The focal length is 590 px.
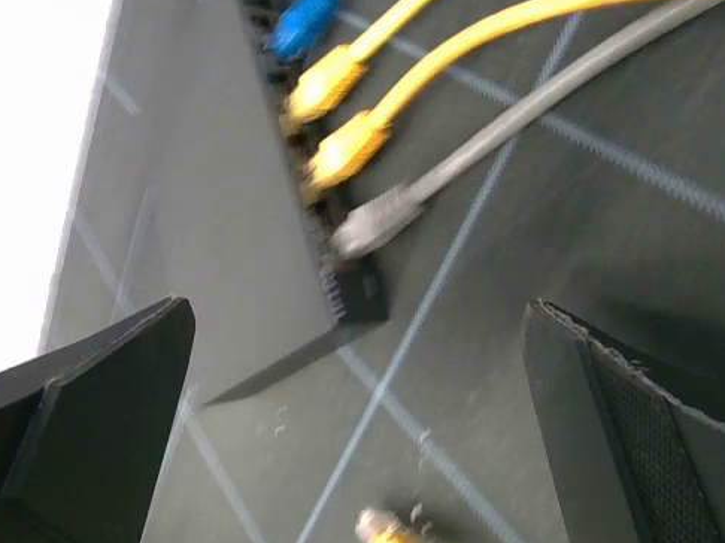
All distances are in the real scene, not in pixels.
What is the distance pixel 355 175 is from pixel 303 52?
5.7 cm

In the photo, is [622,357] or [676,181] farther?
[676,181]

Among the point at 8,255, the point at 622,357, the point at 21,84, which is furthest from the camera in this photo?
the point at 8,255

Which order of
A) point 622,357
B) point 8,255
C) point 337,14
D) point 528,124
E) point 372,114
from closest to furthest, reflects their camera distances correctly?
point 622,357, point 528,124, point 372,114, point 337,14, point 8,255

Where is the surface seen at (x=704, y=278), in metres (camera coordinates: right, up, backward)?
(0.079, -0.002, -0.133)

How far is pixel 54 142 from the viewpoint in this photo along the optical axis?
44.2cm

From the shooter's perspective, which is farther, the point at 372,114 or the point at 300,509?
the point at 300,509

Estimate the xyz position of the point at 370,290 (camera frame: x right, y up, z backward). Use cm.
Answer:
(0.3, -0.6, -20.1)

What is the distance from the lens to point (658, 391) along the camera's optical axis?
0.081 meters

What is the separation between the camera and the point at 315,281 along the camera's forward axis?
19.4 cm

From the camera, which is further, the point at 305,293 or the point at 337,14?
the point at 337,14

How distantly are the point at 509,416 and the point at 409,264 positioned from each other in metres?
0.059

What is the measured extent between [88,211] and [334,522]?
11.71 inches

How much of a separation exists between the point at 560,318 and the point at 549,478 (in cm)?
6.0

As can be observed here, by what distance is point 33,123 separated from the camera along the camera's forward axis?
429mm

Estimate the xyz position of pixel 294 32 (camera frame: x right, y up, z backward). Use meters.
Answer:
(-0.025, 0.090, -0.215)

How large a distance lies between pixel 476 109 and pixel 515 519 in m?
0.122

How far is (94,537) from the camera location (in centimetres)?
9.8

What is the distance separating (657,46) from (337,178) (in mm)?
105

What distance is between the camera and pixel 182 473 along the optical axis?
0.316 m

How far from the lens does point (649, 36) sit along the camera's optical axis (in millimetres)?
137

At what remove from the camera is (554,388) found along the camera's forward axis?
0.123 m

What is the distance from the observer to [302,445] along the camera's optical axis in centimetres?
24.2
